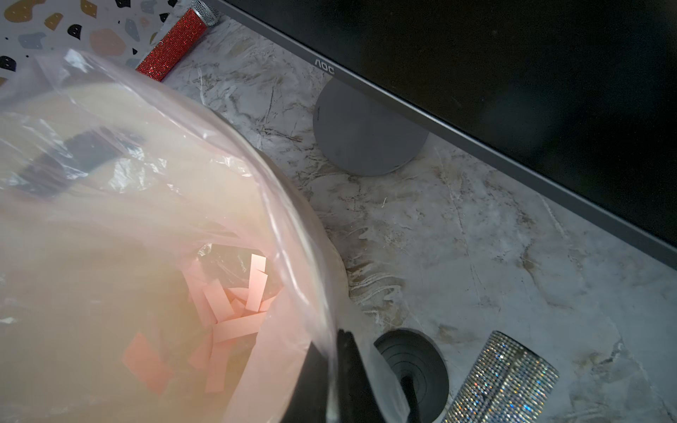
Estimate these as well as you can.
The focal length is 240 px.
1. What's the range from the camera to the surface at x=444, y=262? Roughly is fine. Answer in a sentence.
Its depth is about 0.35 metres.
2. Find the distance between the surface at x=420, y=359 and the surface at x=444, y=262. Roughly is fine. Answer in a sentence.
The distance is about 0.13 metres.
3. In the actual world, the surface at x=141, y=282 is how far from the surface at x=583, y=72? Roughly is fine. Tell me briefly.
Approximately 0.34 metres.
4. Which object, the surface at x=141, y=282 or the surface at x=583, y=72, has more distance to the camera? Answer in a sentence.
The surface at x=141, y=282 is the farther one.
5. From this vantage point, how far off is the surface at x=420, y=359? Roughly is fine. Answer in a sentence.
It's about 0.33 metres away.
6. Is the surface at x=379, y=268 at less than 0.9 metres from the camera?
yes
